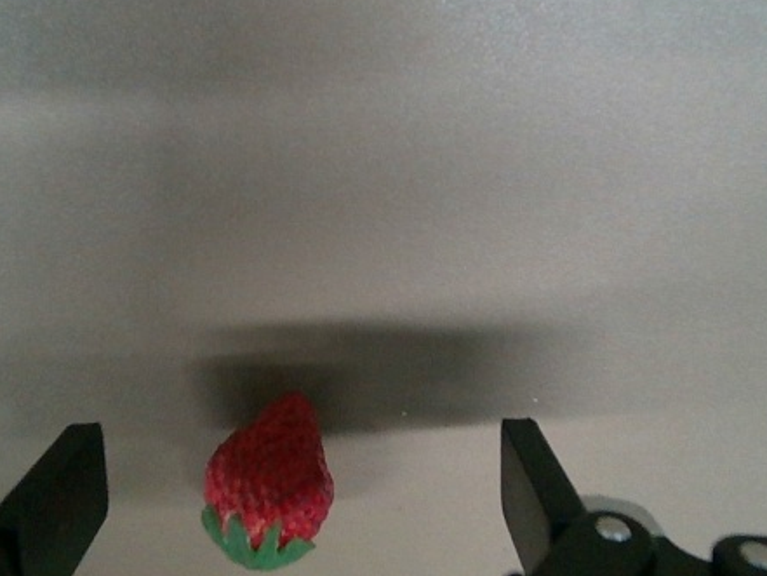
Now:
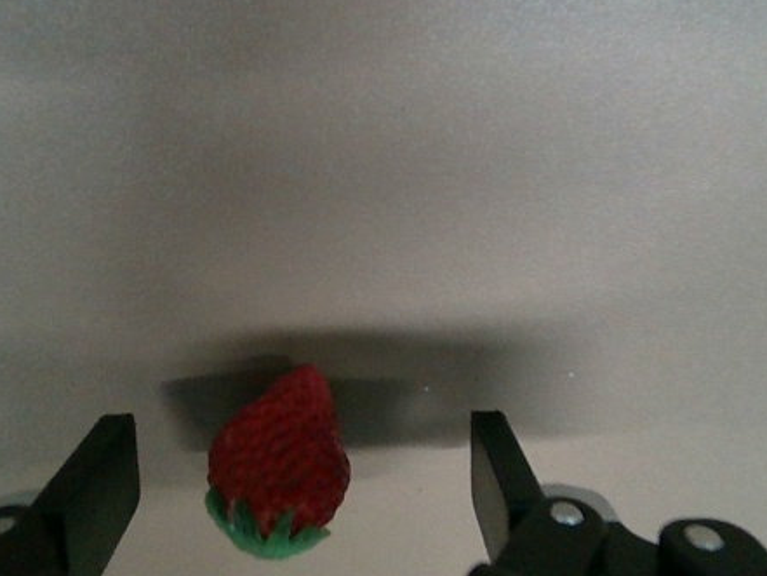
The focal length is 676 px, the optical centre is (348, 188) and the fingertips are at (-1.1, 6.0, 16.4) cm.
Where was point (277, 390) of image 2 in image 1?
[266, 415]
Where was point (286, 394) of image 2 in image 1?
[274, 418]
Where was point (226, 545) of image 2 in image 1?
[221, 554]
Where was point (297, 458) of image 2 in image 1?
[284, 477]
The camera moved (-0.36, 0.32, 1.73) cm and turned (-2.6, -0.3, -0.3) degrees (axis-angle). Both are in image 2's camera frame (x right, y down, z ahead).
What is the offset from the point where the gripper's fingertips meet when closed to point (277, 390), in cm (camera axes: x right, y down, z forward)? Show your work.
Same point in image 1: (266, 415)
Lens distortion: small
Without the rotation = (266, 415) rotated by (2.6, 0.3, 0.3) degrees = (270, 381)
Shift in y = 381 - 390 = -9 px, too small to triangulate
Depth ≈ 14.9 cm
Right of the camera = (x - centre x) × depth / focal length = (277 - 348) × 14.9 / 676 = -1.6 cm
Down from the camera = (y - centre y) × depth / focal length = (390 - 188) × 14.9 / 676 = 4.5 cm
Offset = (right, down, depth) - fingertips = (-1.6, 4.5, 14.9) - (-1.1, 6.0, 16.4) = (-0.5, -1.5, -1.5) cm
Between the fingers? maybe
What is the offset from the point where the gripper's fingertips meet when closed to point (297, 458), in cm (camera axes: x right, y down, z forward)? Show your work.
Same point in image 1: (284, 477)
Lens distortion: small
Without the rotation = (284, 477) rotated by (2.6, 0.3, 0.3) degrees = (287, 441)
Shift in y = 441 - 458 = -17 px
Pixels from centre = 441 - 188 = 253 px
Depth = (focal length × move down - pixels from centre × move ahead) / shift = (676 × 0.32 - 253 × 1.73) / (-17) = (216.32 - 437.69) / (-17) = -221.37 / (-17) = 13.0 cm
Right of the camera = (x - centre x) × depth / focal length = (297 - 348) × 13.0 / 676 = -1.0 cm
Down from the camera = (y - centre y) × depth / focal length = (458 - 188) × 13.0 / 676 = 5.2 cm
Offset = (right, down, depth) - fingertips = (-1.0, 5.2, 13.0) - (-1.1, 6.0, 16.4) = (0.1, -0.8, -3.4) cm
Between the fingers? maybe
